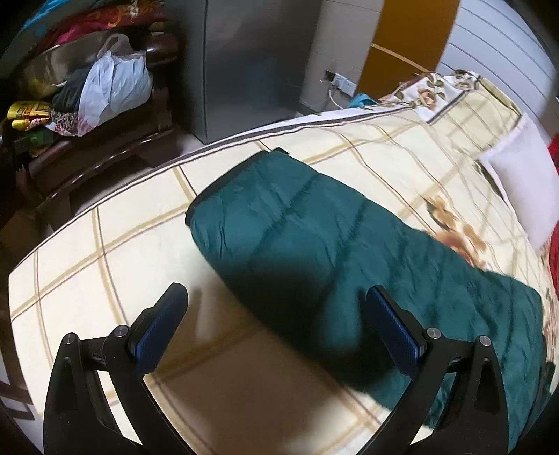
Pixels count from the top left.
Which object, pixel (456, 193) or pixel (155, 238), has more distance to the camera? Use a full sentence.

Looking at pixel (456, 193) and pixel (155, 238), the one further back is pixel (456, 193).

Which object, pixel (349, 273) or pixel (375, 95), has more distance to the camera? Use a full sentence.

Looking at pixel (349, 273) and pixel (375, 95), the one further back is pixel (375, 95).

How far does pixel (230, 235) lie from the point of view of this shot? (in mm) Use a full sentence.

Pixel (230, 235) appears at a camera distance of 129 mm.

How far into the scene is pixel (450, 312), counting from the camera? (in mm) Use a full sentence.

The camera is separated from pixel (450, 312) by 112 mm.

What's the camera's distance to pixel (123, 292)? (in mm) Use a full sentence.

The estimated depth of pixel (123, 292) from the camera is 118 mm.

Please give distance of pixel (155, 238) from pixel (230, 235). (in mm) Use a full sentence.

Pixel (230, 235) lies at a distance from pixel (155, 238) of about 66 mm.

how far between pixel (375, 95) and pixel (456, 193)
(in mm) Use a full sentence.

Pixel (375, 95) and pixel (456, 193) are 929 mm apart.

